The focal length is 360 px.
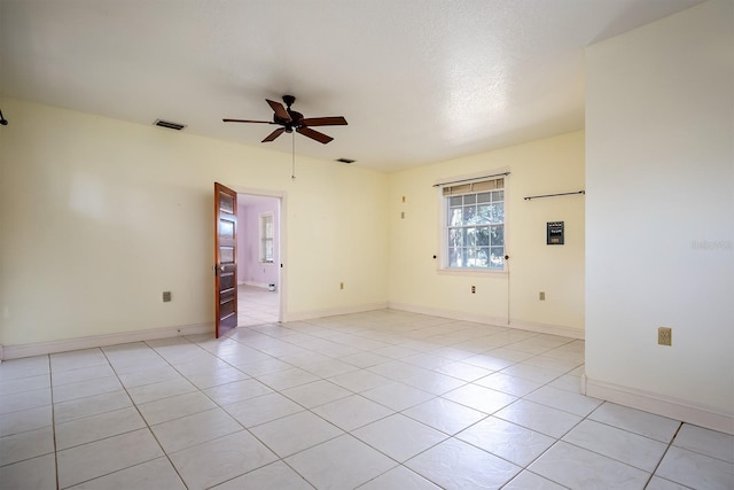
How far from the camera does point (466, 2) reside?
7.47 ft

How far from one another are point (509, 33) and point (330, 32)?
128 centimetres

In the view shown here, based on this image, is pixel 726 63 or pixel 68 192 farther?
pixel 68 192

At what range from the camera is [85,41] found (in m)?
2.71

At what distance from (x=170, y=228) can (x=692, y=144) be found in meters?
5.28

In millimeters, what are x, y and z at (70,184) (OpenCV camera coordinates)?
(-3326, -682, 4059)

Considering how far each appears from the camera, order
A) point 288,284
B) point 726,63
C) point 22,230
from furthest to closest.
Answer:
1. point 288,284
2. point 22,230
3. point 726,63

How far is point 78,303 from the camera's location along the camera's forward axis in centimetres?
410

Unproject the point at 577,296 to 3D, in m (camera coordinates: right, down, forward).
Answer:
(2.72, 0.67, 4.67)

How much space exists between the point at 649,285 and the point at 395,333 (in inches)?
121

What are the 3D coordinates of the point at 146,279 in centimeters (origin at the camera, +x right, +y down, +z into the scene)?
(-277, 43, 454)

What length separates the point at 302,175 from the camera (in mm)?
6008

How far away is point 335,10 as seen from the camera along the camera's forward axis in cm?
237

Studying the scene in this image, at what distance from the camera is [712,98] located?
7.50ft

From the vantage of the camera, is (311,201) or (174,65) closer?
(174,65)

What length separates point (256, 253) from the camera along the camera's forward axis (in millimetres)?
10906

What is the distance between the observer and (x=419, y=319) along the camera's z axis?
19.6ft

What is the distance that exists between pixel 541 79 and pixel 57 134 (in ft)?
16.6

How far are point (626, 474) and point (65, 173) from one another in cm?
552

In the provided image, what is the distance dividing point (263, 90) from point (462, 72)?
6.14 feet

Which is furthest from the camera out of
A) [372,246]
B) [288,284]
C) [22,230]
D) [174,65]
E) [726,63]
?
[372,246]

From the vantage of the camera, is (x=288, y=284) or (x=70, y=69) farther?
(x=288, y=284)

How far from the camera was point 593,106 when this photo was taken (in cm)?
277
